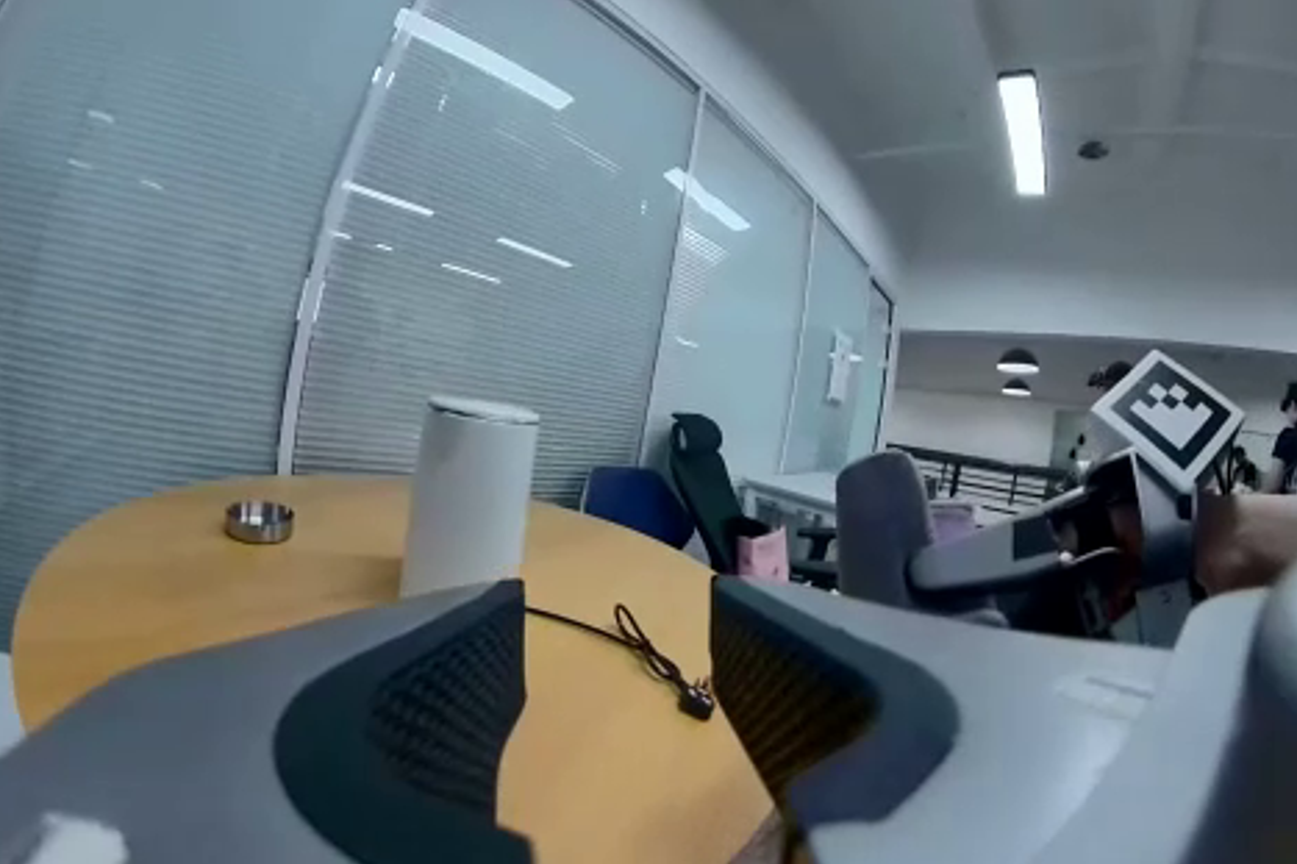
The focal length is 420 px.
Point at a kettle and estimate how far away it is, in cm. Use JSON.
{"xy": [470, 490], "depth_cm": 41.1}
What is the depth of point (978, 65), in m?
1.916
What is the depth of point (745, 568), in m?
1.288
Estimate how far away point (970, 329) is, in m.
3.511
